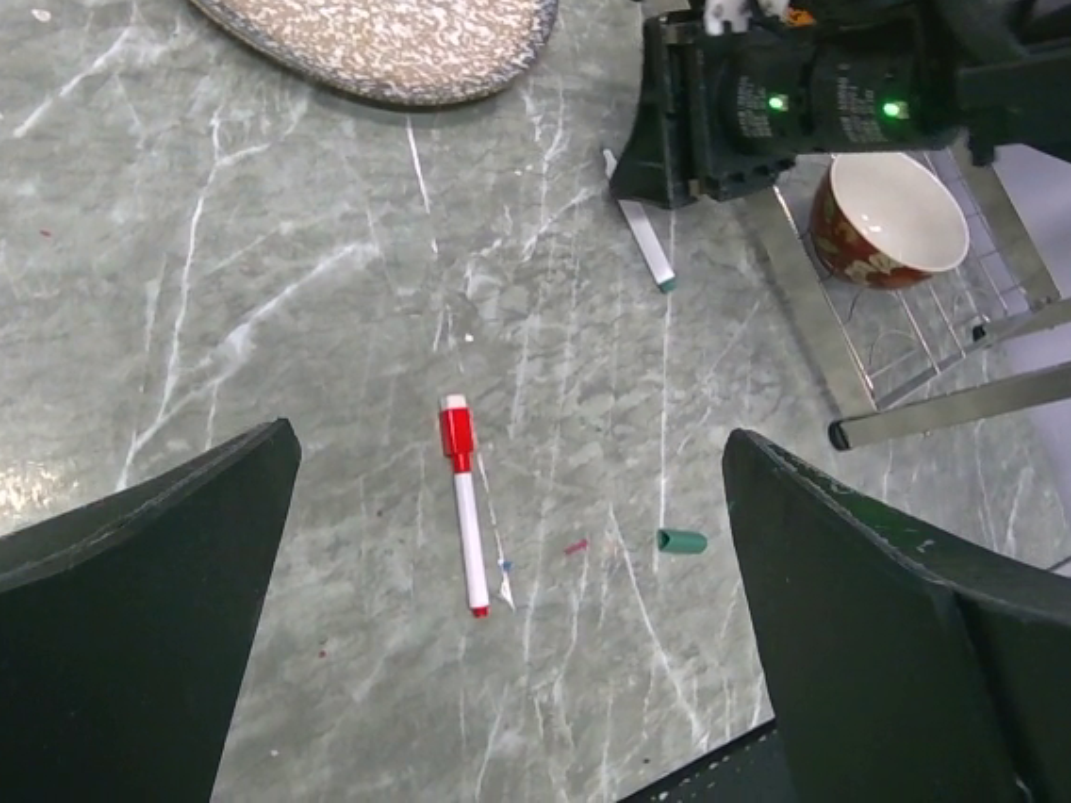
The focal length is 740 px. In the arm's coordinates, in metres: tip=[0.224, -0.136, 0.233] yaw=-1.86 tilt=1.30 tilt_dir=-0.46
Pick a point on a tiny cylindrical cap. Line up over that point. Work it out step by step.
Tiny cylindrical cap: at (674, 540)
Going straight down, the gripper lands at: (265, 550)
Offset right in the image ≈ 0.228 m
Offset up in the image ≈ 0.021 m
Image right, in the arm's axes = (cos(yaw), sin(yaw)) = (cos(-1.86), sin(-1.86)) = (-0.285, -0.958)
Image up, in the arm's axes = (-sin(yaw), cos(yaw)) = (0.958, -0.285)
Move = offset right × image right + offset up × image up = 0.228 × (-0.285, -0.958) + 0.021 × (0.958, -0.285) = (-0.045, -0.224) m
New position = tip + move = (0.224, -0.136) + (-0.045, -0.224) = (0.179, -0.360) m
Distance to move = √((-0.045)² + (-0.224)²) = 0.228 m
Already lined up (within 0.02 m)? 0.228 ≥ 0.02, so no
